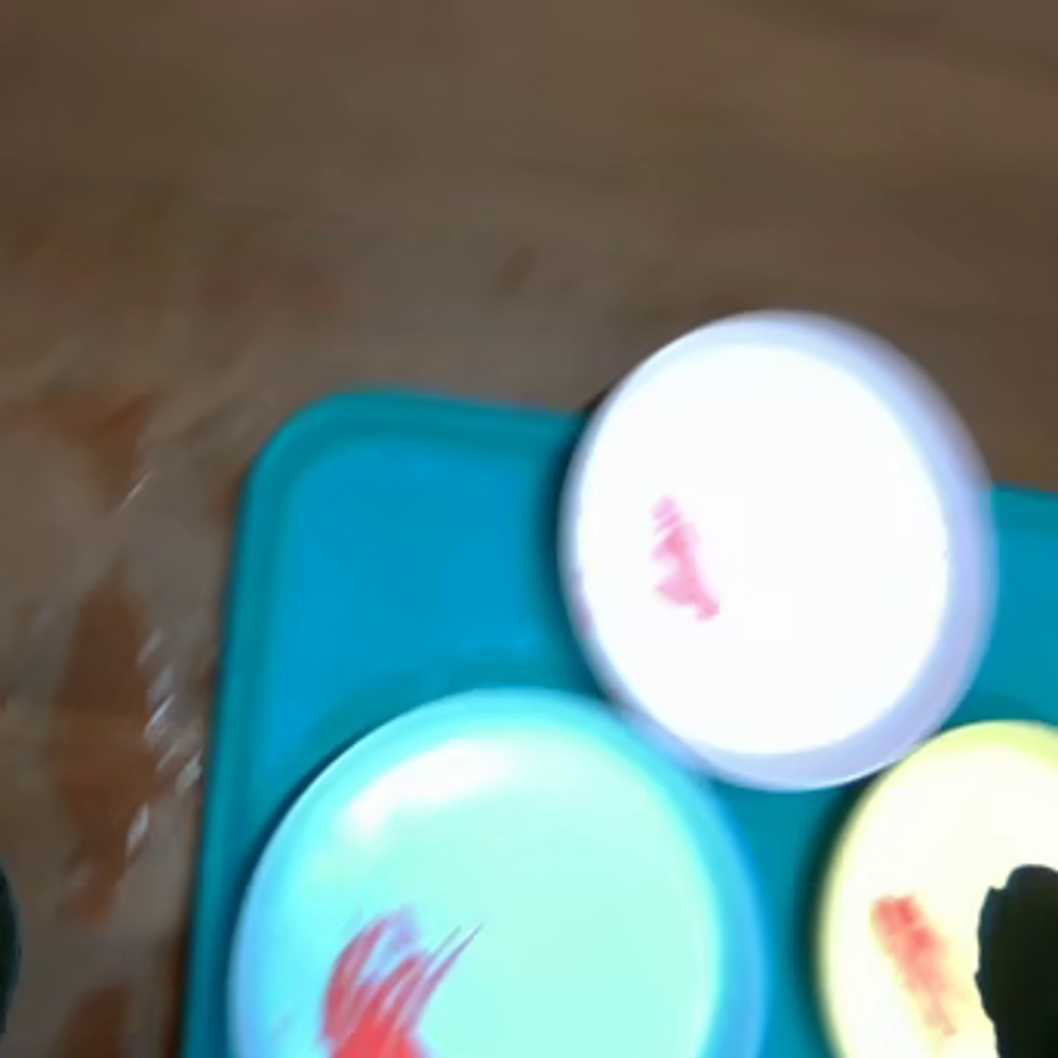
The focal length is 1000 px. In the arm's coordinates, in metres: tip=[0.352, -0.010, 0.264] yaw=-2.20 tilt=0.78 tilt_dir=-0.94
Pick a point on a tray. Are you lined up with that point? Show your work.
Tray: at (392, 610)
Going straight down, the gripper lands at: (275, 859)
Error right in the image ≈ 0.036 m
Error up in the image ≈ 0.088 m
Image right, in the arm's axes = (cos(yaw), sin(yaw)) = (cos(-2.20), sin(-2.20)) = (-0.589, -0.808)
Image up, in the arm's axes = (-sin(yaw), cos(yaw)) = (0.808, -0.589)
Move = error right × image right + error up × image up = 0.036 × (-0.589, -0.808) + 0.088 × (0.808, -0.589) = (0.050, -0.081) m
New position = tip + move = (0.352, -0.010) + (0.050, -0.081) = (0.402, -0.091) m
Length of the move = √(0.050² + (-0.081)²) = 0.095 m
Lined up (within 0.02 m)? 0.095 ≥ 0.02, so no
